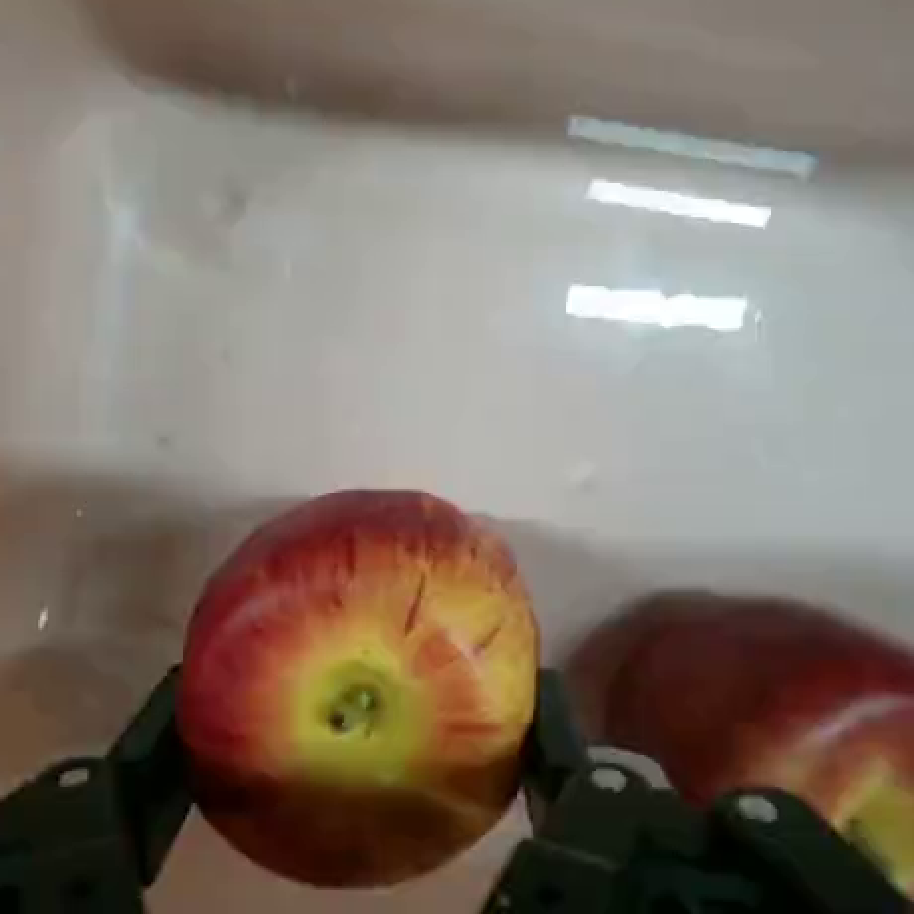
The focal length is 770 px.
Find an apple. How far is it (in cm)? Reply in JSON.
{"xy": [358, 674], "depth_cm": 11.9}
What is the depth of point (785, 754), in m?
0.144
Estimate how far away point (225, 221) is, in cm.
19.8
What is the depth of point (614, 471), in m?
0.205
